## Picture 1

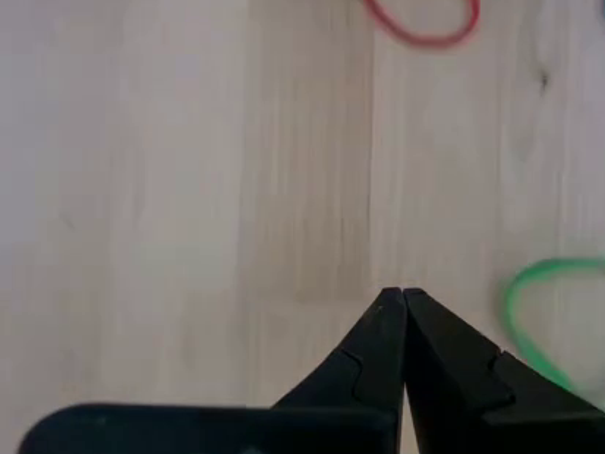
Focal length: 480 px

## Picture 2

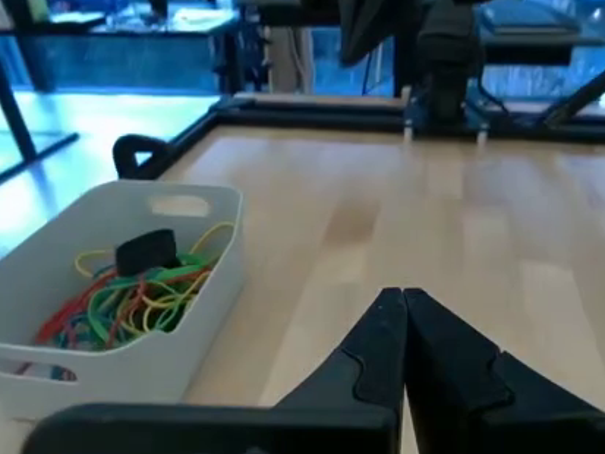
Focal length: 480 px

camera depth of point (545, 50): 1003 mm.
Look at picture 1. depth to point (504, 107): 169 mm.
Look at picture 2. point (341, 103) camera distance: 823 mm.
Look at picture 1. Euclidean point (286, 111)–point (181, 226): 55 mm.
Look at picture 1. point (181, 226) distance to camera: 171 mm.
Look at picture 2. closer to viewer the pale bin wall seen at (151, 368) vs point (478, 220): The pale bin wall seen at (151, 368).
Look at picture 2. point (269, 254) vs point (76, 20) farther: Point (76, 20).
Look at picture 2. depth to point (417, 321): 86 mm.
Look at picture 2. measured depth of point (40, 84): 3842 mm.
